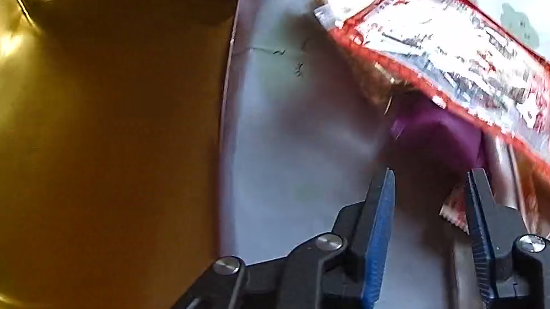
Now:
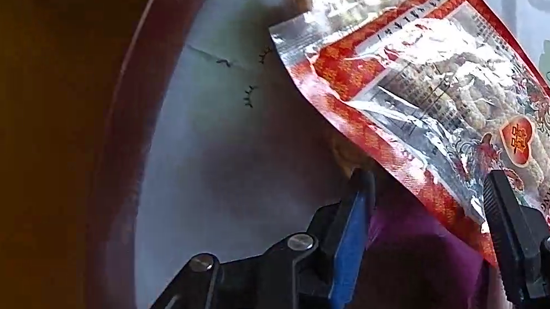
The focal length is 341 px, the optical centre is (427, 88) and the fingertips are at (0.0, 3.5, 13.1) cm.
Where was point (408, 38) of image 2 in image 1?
[394, 10]
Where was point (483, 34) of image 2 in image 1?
[446, 2]
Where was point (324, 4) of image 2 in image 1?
[337, 2]
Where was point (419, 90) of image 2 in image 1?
[407, 37]
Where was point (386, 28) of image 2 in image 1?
[379, 5]
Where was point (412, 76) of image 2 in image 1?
[400, 30]
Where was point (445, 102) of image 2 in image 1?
[426, 43]
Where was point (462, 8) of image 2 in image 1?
out of view
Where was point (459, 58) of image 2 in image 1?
[430, 17]
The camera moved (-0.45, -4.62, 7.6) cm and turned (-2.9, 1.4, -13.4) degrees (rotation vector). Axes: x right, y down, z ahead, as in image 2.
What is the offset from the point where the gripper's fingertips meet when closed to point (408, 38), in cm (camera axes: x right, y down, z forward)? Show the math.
Same point in image 1: (394, 10)
Lens distortion: small
With the camera's turn undone = (394, 10) rotated by (2.9, -1.4, 13.4) degrees = (406, -15)
Disparity in y = -15 - 38 = -53 px
Pixels from centre = -15 - 88 = -103 px
Depth = (focal length * move down - pixels from centre * move ahead) / disparity = (341 * (-4.62) - (-103) * 7.6) / (-53) = (-1575.42 - (-782.8)) / (-53) = -792.62 / (-53) = 15.0 cm
Right of the camera = (x - centre x) * depth / focal length = (408 - 427) * 15.0 / 341 = -0.8 cm
Down from the camera = (y - centre y) * depth / focal length = (38 - 88) * 15.0 / 341 = -2.2 cm
From the fingertips = (right, down, depth) - fingertips = (-0.8, -2.2, 15.0) - (0.0, 3.5, 13.1) = (-0.8, -5.7, 1.9) cm
Is that point where the fingertips would close? no
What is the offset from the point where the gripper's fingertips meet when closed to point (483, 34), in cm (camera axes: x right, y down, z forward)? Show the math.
Same point in image 1: (446, 2)
Lens distortion: small
With the camera's turn undone = (446, 2) rotated by (2.9, -1.4, 13.4) degrees = (460, -10)
Disparity in y = -10 - 34 = -44 px
Pixels from centre = -10 - 88 = -98 px
Depth = (focal length * move down - pixels from centre * move ahead) / disparity = (341 * (-4.62) - (-98) * 7.6) / (-44) = (-1575.42 - (-744.8)) / (-44) = -830.62 / (-44) = 18.9 cm
Right of the camera = (x - centre x) * depth / focal length = (483 - 427) * 18.9 / 341 = 3.1 cm
Down from the camera = (y - centre y) * depth / focal length = (34 - 88) * 18.9 / 341 = -3.0 cm
From the fingertips = (right, down, depth) - fingertips = (3.1, -3.0, 18.9) - (0.0, 3.5, 13.1) = (3.1, -6.5, 5.8) cm
Is that point where the fingertips would close? no
